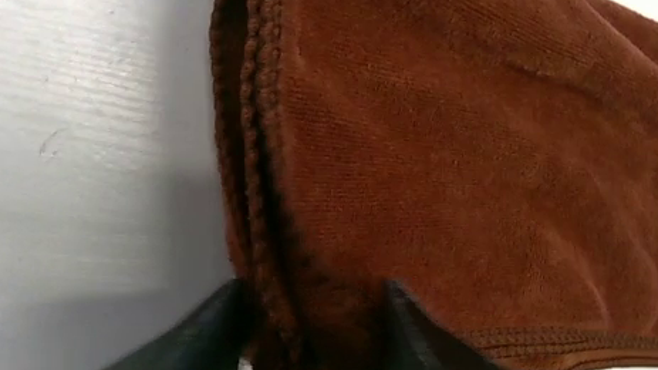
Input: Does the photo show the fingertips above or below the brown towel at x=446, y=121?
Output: Below.
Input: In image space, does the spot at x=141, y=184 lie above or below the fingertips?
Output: Above.
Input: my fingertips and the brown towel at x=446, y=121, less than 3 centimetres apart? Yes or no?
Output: No.
